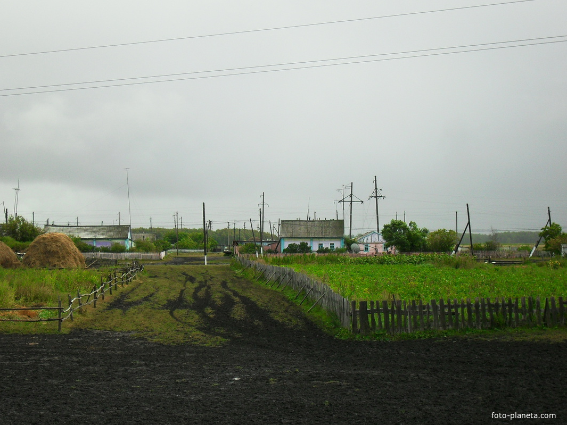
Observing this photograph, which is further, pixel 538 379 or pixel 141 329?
pixel 141 329

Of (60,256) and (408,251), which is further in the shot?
(408,251)

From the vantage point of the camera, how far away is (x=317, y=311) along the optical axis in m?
16.4

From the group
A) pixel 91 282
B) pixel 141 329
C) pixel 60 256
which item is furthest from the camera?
pixel 60 256

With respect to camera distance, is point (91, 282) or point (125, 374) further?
point (91, 282)

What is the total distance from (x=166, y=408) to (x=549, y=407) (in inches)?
238

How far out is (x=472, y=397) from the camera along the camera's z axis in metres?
7.40

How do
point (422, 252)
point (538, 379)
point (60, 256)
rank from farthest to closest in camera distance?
point (422, 252)
point (60, 256)
point (538, 379)

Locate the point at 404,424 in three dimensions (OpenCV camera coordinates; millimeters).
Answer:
(1774, 3101, 6432)

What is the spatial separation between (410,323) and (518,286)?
9407 mm

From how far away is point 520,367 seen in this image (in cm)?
897

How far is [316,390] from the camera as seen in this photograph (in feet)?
26.7

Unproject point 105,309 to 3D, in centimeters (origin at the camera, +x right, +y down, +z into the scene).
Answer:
(-770, 420, 1880)

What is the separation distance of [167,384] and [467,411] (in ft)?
17.8

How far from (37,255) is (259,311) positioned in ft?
78.2

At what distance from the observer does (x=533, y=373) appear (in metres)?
8.55

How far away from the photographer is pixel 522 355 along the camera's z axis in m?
9.83

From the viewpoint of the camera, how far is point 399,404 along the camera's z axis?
722cm

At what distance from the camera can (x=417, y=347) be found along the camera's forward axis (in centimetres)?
1109

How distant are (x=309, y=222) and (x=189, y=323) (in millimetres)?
58657

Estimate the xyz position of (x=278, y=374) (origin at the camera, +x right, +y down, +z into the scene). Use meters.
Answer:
(-0.10, 3.43, 9.25)

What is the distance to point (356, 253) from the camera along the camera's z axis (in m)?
60.7

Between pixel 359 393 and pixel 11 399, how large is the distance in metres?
6.23
